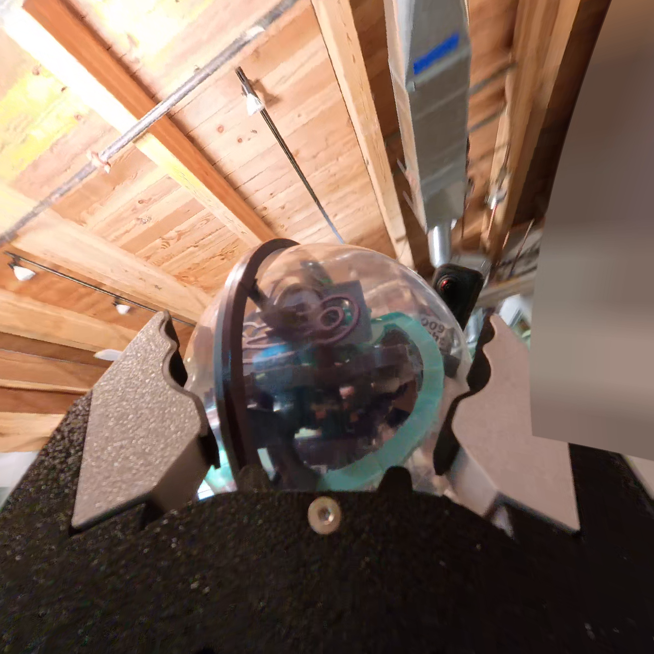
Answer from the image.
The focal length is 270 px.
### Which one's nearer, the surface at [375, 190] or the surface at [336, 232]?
It looks like the surface at [375, 190] is nearer.

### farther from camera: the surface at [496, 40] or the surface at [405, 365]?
Probably the surface at [496, 40].

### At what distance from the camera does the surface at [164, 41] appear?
Approximately 5.1 ft.

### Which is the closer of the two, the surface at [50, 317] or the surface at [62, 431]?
Going with the surface at [62, 431].

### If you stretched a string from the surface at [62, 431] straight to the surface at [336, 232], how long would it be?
Just about 10.5 ft.

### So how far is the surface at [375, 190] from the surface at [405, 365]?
About 9.4 ft, straight-line.

